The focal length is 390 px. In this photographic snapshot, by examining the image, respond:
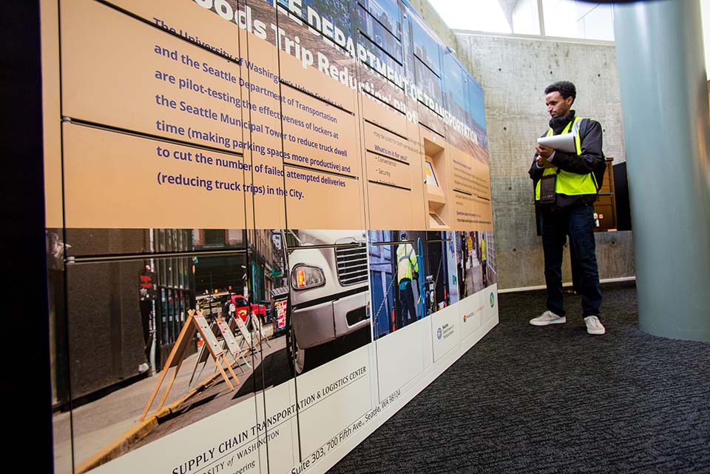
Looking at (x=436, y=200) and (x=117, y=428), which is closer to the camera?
(x=117, y=428)

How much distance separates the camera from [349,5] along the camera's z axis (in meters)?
1.42

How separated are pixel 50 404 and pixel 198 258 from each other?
336 millimetres

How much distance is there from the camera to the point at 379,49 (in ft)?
5.28

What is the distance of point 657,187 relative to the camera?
2371 millimetres

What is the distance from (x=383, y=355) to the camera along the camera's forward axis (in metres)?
1.48

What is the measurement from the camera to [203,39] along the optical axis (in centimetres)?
87

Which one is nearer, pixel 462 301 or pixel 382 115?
pixel 382 115

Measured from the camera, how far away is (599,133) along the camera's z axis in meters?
2.52

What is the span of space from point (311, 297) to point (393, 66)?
112 cm

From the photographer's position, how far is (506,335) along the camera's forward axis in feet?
8.77

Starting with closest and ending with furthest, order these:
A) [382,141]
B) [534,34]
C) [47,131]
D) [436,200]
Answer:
[47,131], [382,141], [436,200], [534,34]

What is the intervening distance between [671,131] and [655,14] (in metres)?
0.70

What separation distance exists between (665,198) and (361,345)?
2163mm

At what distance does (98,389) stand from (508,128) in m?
4.89

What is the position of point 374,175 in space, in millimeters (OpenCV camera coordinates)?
(74, -234, 1491)

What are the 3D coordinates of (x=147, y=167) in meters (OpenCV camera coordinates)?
(-0.39, -0.13, 0.74)

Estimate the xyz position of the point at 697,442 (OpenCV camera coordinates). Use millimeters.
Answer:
(1019, 610, 1168)

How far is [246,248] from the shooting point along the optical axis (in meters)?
0.93

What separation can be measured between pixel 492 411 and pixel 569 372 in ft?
2.08

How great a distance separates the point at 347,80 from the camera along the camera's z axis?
1.38 metres

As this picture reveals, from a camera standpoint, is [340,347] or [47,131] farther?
[340,347]

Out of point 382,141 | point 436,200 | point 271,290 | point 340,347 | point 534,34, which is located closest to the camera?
point 271,290
